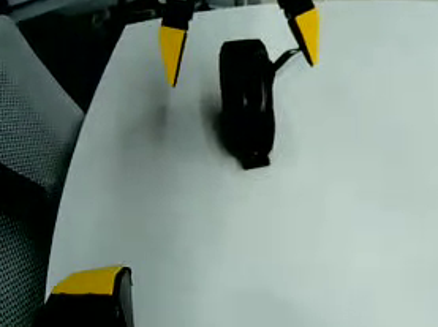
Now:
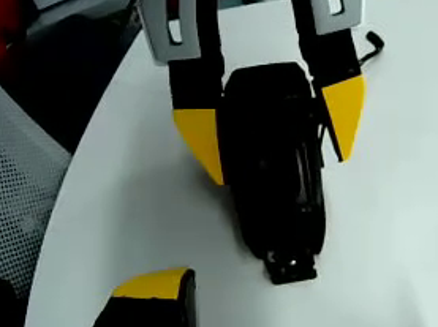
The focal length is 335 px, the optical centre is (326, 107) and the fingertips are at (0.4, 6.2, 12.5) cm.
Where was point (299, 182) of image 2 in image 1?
[262, 98]
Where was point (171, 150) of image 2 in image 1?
[165, 100]
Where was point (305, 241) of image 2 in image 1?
[262, 142]
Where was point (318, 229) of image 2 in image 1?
[271, 132]
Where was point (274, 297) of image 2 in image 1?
[240, 185]
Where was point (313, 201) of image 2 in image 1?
[269, 109]
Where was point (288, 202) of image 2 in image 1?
[254, 112]
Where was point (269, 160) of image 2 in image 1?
[248, 97]
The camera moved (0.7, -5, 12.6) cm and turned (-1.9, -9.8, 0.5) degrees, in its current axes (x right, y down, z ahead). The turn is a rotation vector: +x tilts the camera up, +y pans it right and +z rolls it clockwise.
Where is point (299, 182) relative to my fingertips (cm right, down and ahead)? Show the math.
Same point in image 1: (262, 98)
Lens distortion: small
Corrected for the turn = (262, 98) rotated by (1.9, 9.8, -0.5) degrees = (320, 87)
Parallax in y = 87 − 182 = -95 px
Pixels from centre = 87 − 107 = -20 px
Depth = (focal length × move down − pixels from centre × move ahead) ÷ parallax = (335 × (-5) − (-20) × 12.6) ÷ (-95) = (-1675 − (-252)) ÷ (-95) = -1423 ÷ (-95) = 15.0 cm
Right of the camera = (x − centre x) × depth ÷ focal length = (299 − 326) × 15.0 ÷ 335 = -1.2 cm
Down from the camera = (y − centre y) × depth ÷ focal length = (182 − 107) × 15.0 ÷ 335 = 3.4 cm
From the fingertips = (right, down, depth) − fingertips = (-1.2, 3.4, 15.0) − (0.4, 6.2, 12.5) = (-1.6, -2.8, 2.5) cm
If I closed now, would that point be between the fingertips? no
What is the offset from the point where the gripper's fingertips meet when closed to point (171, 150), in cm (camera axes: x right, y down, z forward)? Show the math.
Same point in image 1: (165, 100)
Lens distortion: significant, but it mostly cancels in the depth
Corrected for the turn = (165, 100) rotated by (1.9, 9.8, -0.5) degrees = (231, 91)
Parallax in x = 231 − 171 = 60 px
Pixels from centre = 231 − 326 = -95 px
Depth = (focal length × move right − pixels from centre × move ahead) ÷ parallax = (335 × 0.7 − (-95) × 12.6) ÷ 60 = (234.5 − (-1197)) ÷ 60 = 1431.5 ÷ 60 = 23.9 cm
Right of the camera ≈ -11.9 cm
Down from the camera ≈ 3.3 cm
From the fingertips = (right, down, depth) − fingertips = (-11.9, 3.3, 23.9) − (0.4, 6.2, 12.5) = (-12.3, -2.9, 11.4) cm
If I closed now, would that point be between the fingertips? no
